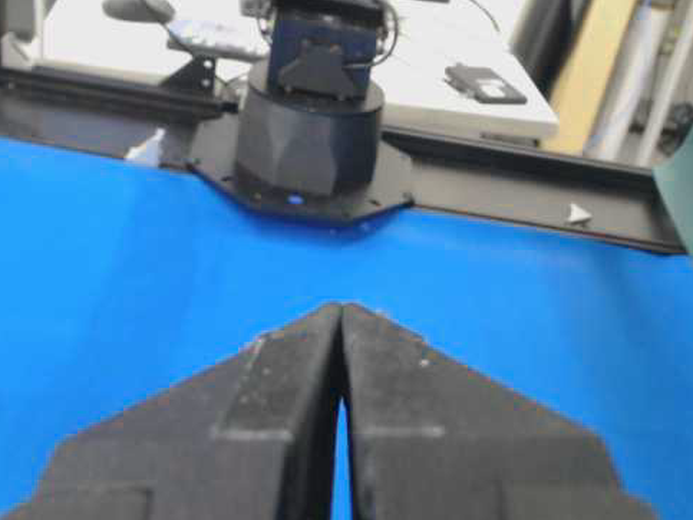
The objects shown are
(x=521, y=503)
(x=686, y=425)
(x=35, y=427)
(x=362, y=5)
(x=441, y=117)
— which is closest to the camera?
(x=521, y=503)

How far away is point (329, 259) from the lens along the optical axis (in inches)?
28.99

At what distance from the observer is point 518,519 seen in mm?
78

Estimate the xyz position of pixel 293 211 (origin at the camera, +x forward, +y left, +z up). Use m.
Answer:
(0.758, 0.043, 0.039)

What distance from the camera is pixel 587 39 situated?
250.8cm

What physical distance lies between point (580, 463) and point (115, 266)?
2.048 ft

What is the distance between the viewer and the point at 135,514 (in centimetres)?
7.8

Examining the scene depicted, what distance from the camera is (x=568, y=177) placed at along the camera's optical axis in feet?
3.106

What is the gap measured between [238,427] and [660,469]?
0.569m

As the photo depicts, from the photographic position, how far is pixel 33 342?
59.1cm

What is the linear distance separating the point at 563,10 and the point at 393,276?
1.966 meters

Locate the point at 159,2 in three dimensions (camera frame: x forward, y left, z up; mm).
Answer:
(1261, 250, 345)

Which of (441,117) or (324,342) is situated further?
(441,117)

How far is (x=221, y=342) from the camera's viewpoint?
630mm

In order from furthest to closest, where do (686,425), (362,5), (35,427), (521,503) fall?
1. (362,5)
2. (686,425)
3. (35,427)
4. (521,503)

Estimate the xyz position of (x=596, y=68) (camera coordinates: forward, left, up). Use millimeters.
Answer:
(2538, -674, 518)

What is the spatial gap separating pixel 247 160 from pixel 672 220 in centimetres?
41.9

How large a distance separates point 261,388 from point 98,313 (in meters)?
0.546

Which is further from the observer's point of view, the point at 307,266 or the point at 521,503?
the point at 307,266

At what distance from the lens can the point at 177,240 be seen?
28.32 inches

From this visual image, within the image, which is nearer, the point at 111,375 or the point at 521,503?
the point at 521,503

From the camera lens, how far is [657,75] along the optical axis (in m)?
2.669

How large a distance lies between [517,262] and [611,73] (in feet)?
6.480
